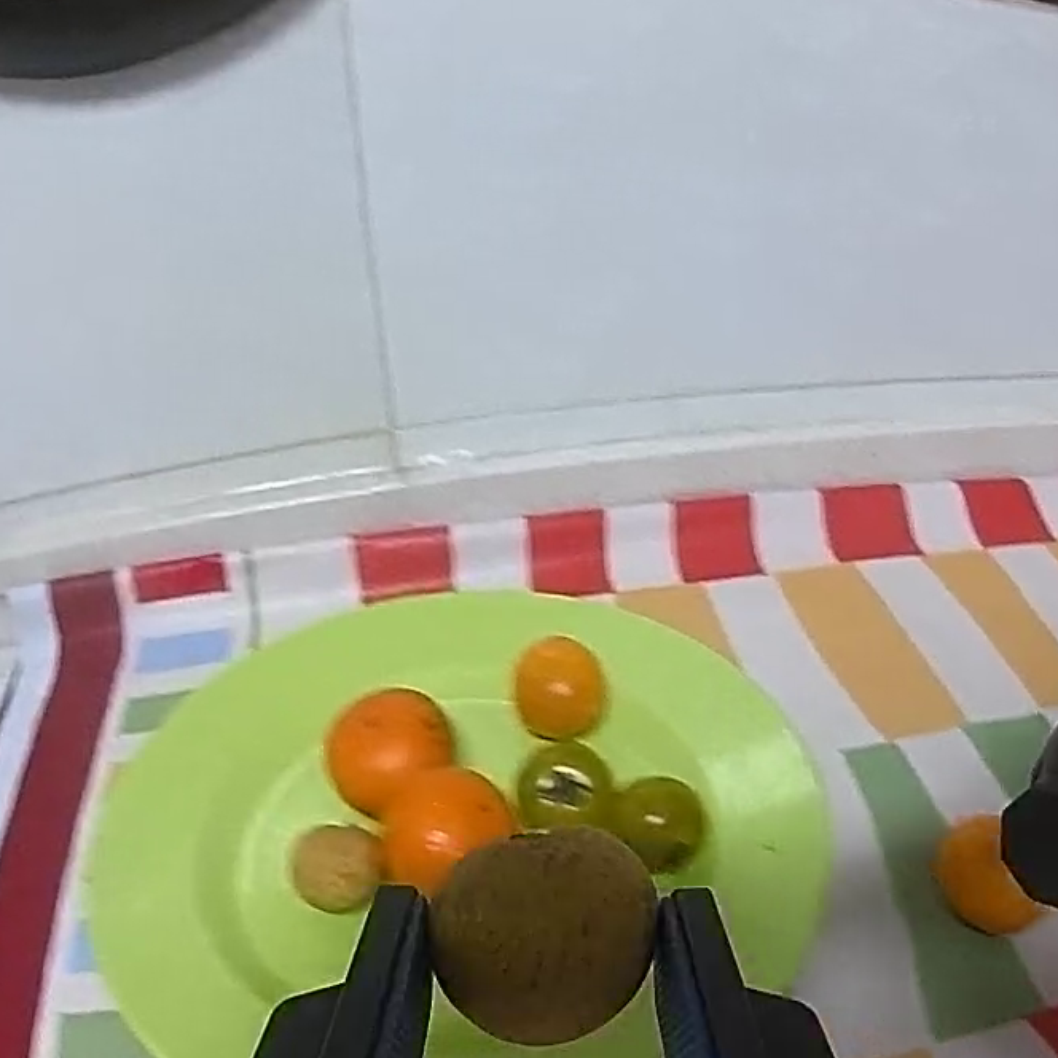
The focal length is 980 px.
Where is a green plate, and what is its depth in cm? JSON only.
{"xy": [203, 934], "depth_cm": 25.7}
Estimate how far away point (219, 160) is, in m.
0.312
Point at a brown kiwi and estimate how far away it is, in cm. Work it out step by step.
Position in the image: (539, 926)
Opposite edges: (434, 947), (651, 927)
Apparent span = sqrt((651 - 434)^2 + (947 - 927)^2) = 218 px
Actual span: about 2.7 cm
Distance from the camera = focal length * actual span / apparent span = 980 * 2.7 / 218 = 12.1 cm
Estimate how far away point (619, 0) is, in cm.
29.9
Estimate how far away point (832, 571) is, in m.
0.405
